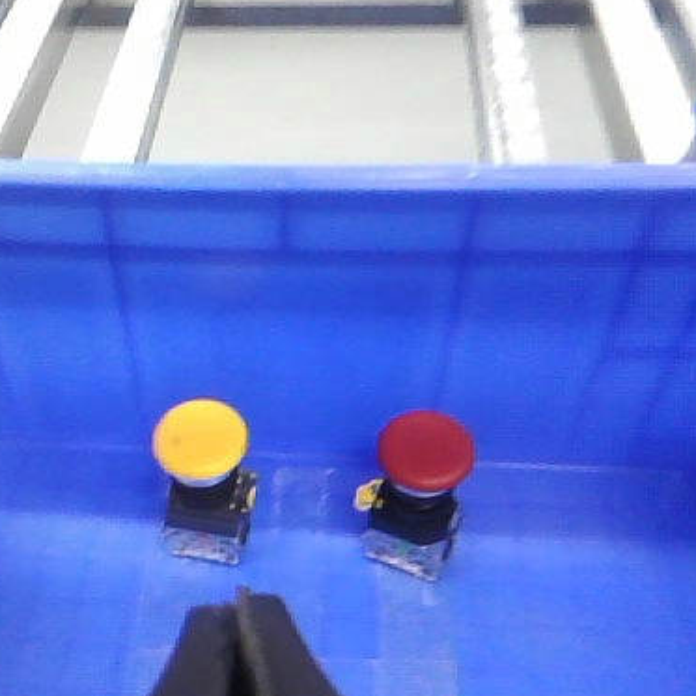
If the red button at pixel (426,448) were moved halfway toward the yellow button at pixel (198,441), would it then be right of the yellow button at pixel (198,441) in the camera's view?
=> yes
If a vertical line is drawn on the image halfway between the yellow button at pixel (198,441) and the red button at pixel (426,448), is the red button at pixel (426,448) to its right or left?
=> right
